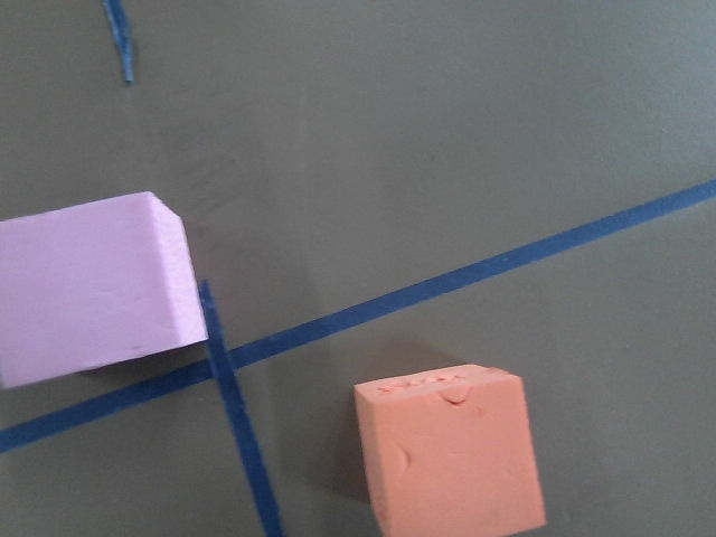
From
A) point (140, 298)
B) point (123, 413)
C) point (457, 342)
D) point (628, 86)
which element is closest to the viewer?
point (140, 298)

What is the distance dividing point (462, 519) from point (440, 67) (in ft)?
0.713

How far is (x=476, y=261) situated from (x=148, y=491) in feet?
0.633

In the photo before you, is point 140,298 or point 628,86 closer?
point 140,298

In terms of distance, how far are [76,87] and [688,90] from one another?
0.329m

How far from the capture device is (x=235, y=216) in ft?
0.838

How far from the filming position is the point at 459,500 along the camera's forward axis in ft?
0.639

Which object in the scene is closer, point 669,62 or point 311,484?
point 311,484

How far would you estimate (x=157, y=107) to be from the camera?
0.835 feet

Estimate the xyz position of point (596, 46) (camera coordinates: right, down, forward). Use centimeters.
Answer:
(13.4, -12.6, 29.0)

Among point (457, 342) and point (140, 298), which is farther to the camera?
point (457, 342)

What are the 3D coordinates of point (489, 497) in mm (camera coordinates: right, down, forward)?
(50, 86, 196)

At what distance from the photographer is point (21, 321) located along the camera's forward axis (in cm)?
18.3

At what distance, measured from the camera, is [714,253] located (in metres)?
0.290

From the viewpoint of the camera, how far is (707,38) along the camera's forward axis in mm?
301

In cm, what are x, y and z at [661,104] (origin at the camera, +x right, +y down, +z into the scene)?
(17.2, -9.4, 29.3)

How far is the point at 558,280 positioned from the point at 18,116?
280mm

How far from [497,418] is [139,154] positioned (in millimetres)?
202

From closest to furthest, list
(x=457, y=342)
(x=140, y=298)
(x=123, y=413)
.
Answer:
1. (x=140, y=298)
2. (x=123, y=413)
3. (x=457, y=342)

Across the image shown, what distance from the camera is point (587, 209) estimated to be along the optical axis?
0.281 meters

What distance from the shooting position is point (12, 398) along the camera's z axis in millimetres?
234

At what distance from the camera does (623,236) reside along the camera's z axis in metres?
0.283

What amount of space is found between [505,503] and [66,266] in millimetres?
184
